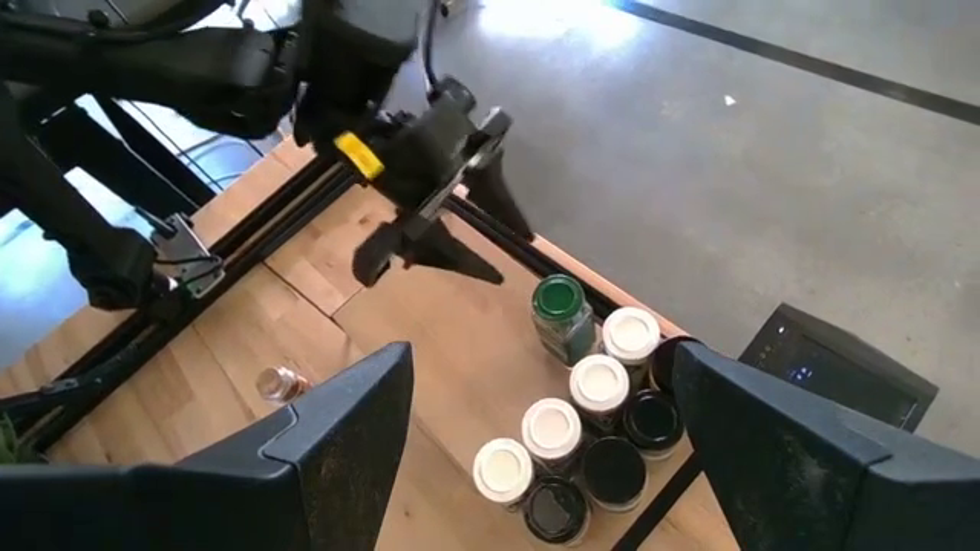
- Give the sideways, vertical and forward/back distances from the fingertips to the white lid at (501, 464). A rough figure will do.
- left 0.01 m; down 0.20 m; forward 0.20 m
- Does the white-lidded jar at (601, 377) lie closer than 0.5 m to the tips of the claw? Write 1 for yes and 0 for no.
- 1
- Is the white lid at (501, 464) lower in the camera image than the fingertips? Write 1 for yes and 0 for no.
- 1
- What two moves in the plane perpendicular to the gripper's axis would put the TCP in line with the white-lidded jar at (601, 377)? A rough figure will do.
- right 0.07 m; down 0.15 m
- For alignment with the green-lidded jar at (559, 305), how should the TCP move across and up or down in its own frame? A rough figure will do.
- right 0.04 m; down 0.11 m
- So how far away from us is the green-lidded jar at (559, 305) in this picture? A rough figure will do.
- about 0.42 m
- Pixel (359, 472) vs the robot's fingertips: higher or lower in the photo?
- lower
